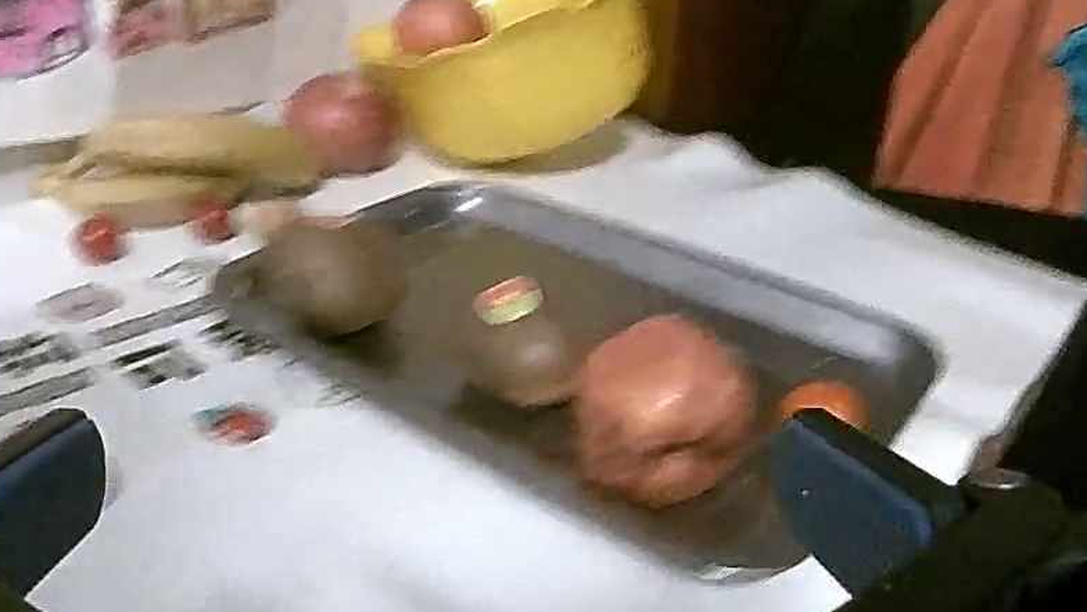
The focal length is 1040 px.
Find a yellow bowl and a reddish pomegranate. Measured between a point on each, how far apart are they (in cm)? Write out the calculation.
Yellow bowl: at (538, 70), depth ≈ 64.0 cm
Reddish pomegranate: at (662, 412), depth ≈ 33.8 cm
Difference across the image ≈ 14.6 cm
Depth difference = 64.0 - 33.8 = 30.2 cm
Distance = √(difference across the image² + depth difference²) = √(14.6² + 30.2²) = 33.5 cm
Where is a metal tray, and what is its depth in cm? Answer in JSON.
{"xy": [721, 274], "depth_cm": 51.7}
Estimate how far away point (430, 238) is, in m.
0.588
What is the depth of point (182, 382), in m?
0.433
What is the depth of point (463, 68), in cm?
64.2
